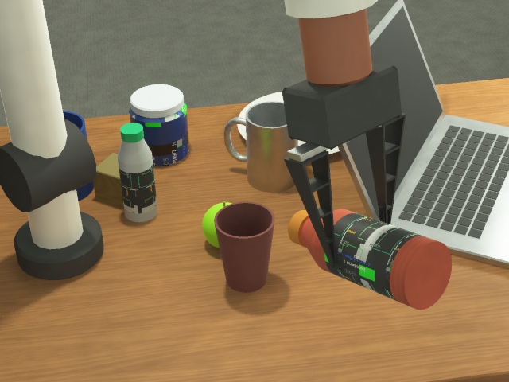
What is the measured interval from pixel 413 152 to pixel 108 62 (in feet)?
7.305

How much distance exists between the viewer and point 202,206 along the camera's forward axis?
1294 millimetres

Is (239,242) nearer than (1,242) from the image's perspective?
Yes

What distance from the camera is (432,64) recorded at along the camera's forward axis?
3319 mm

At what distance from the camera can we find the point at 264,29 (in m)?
3.584

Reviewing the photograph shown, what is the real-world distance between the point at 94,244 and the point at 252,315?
23.0cm

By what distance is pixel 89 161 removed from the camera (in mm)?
1124

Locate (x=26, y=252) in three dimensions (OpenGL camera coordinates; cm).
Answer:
(-28.9, -7.8, -116.2)

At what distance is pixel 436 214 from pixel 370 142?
0.550 metres

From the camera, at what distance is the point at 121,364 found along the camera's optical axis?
1.048 metres

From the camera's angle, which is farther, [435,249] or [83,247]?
[83,247]

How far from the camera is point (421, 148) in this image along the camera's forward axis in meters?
1.367

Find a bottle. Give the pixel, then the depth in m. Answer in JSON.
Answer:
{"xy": [380, 257], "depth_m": 0.685}

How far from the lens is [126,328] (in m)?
1.095

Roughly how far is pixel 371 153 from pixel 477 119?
795 mm

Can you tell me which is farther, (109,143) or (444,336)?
(109,143)

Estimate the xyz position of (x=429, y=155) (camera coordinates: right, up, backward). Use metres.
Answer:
(0.261, 0.053, -1.365)

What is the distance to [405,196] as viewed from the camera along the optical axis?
128.1 centimetres
